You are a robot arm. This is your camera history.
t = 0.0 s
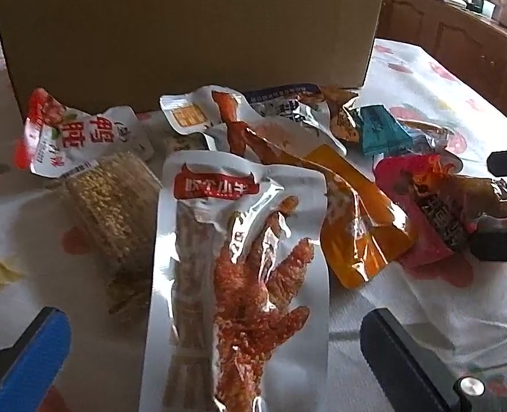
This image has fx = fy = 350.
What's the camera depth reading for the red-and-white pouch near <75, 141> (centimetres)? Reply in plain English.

Estimated at 20 centimeters.

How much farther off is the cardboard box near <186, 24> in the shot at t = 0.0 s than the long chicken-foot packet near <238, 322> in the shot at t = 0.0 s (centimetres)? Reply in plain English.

It's 11 centimeters farther away.

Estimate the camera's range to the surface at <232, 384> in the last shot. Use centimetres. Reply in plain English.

It's about 10 centimeters away.

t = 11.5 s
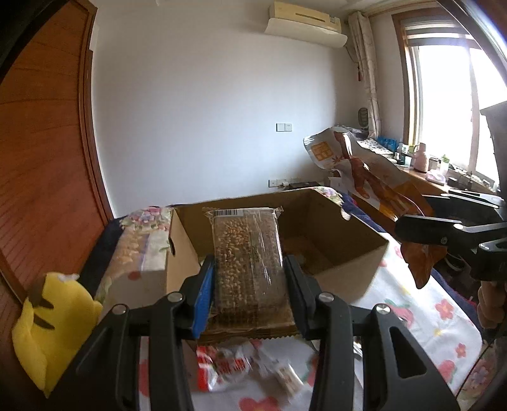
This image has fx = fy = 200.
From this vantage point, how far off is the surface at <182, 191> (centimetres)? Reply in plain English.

Its depth is about 189 centimeters.

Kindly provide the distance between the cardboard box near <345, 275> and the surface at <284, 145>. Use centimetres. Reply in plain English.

About 186 centimeters.

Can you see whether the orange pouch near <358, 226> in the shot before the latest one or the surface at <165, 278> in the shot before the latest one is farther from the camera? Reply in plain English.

The orange pouch near <358, 226> in the shot before the latest one, I'd say.

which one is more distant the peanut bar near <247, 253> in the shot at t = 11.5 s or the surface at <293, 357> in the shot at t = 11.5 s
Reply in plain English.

The surface at <293, 357> in the shot at t = 11.5 s, by depth.

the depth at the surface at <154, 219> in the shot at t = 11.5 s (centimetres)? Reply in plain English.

Depth: 101 centimeters.

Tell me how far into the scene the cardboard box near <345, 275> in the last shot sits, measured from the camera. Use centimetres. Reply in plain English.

Estimated at 22 centimeters.

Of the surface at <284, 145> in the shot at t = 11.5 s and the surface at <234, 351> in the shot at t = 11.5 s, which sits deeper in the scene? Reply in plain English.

The surface at <284, 145> in the shot at t = 11.5 s sits farther back.

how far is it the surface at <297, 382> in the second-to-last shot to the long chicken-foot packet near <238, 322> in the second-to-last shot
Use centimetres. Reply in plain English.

Around 3 centimeters.

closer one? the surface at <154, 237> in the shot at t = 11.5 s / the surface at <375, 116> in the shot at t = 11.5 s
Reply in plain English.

Closer: the surface at <154, 237> in the shot at t = 11.5 s

